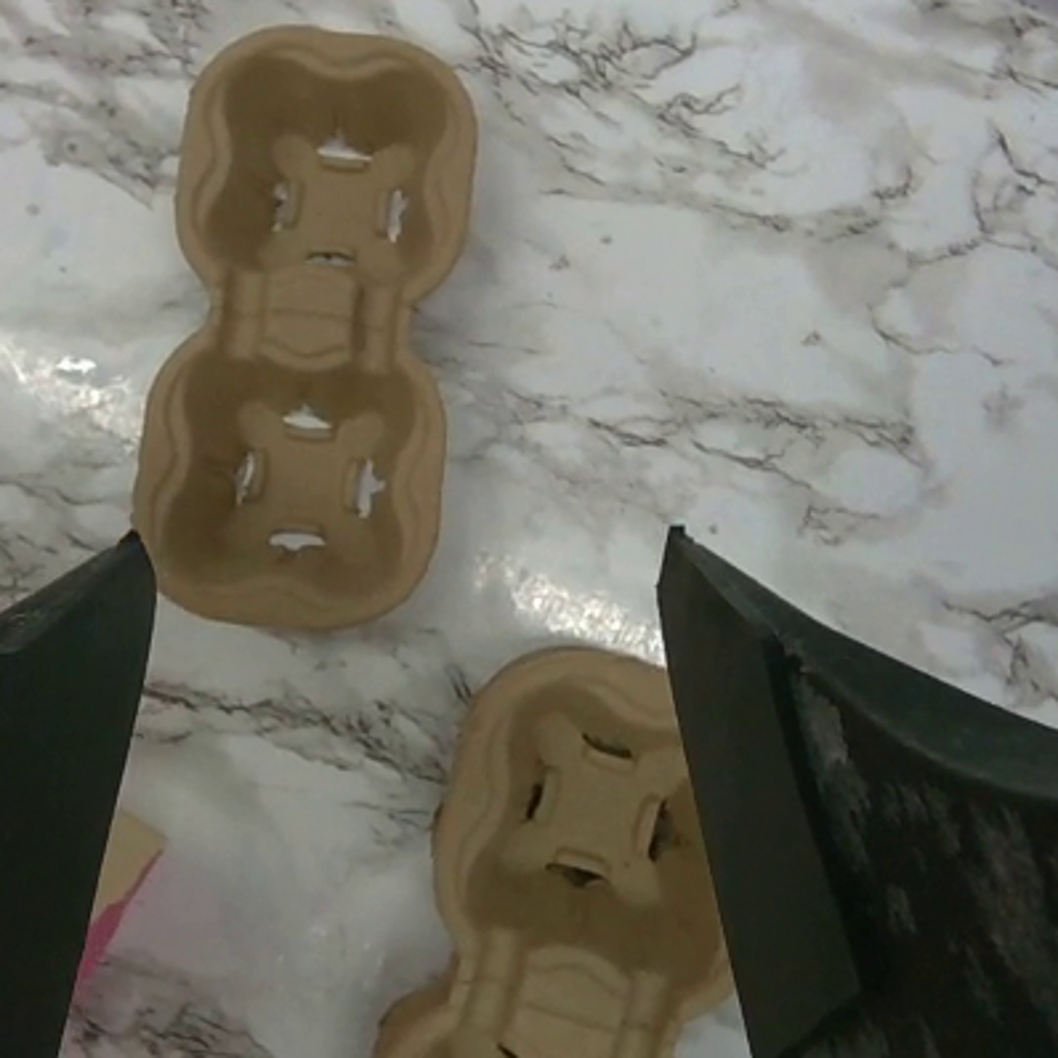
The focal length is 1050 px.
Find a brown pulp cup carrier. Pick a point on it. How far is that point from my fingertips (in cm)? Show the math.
Where the fingertips would meet: at (403, 572), depth ≈ 14.9 cm
Brown pulp cup carrier: at (293, 421), depth ≈ 40.3 cm
Ahead = object depth - fingertip depth = 40.3 - 14.9 = 25.4 cm
Right of the fingertips ≈ -5.3 cm
Down from the fingertips ≈ -2.4 cm
Total distance = √(ahead² + right² + down²) = √(25.4² + (-5.3)² + (-2.4)²) = 26.1 cm
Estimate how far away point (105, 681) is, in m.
0.13
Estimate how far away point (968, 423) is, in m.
0.41
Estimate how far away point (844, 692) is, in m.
0.09
